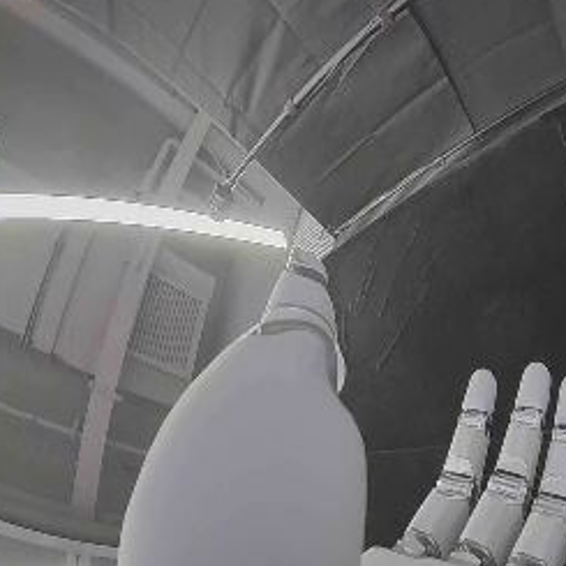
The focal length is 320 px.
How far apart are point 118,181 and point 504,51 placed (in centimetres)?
244.0

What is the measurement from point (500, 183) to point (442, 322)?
369 millimetres

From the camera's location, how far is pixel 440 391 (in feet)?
2.24

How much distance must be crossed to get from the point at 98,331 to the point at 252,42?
1567mm

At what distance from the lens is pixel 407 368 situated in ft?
2.51

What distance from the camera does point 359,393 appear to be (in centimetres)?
84.7

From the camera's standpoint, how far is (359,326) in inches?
35.77

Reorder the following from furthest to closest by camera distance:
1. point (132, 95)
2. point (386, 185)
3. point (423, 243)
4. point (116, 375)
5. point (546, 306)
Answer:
point (132, 95), point (116, 375), point (386, 185), point (423, 243), point (546, 306)

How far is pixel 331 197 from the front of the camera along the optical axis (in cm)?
144.2

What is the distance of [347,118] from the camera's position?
1.17 metres

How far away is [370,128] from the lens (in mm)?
1153

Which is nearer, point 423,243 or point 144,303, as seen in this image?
point 423,243

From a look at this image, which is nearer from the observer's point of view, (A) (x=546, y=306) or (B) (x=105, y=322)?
(A) (x=546, y=306)

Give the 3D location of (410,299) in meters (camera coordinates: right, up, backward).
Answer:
(0.345, -0.029, -0.820)

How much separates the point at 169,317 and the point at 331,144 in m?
1.51

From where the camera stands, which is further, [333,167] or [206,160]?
[206,160]

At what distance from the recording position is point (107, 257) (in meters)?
2.01

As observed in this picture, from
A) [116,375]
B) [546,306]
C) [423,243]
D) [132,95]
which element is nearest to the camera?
[546,306]

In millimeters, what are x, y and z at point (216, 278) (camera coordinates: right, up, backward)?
(-522, 38, -2512)

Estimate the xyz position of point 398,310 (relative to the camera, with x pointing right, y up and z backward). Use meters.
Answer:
(0.317, -0.056, -0.835)

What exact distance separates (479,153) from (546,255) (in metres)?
0.34

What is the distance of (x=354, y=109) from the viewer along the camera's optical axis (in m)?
1.13

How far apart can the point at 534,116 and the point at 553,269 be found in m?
0.44
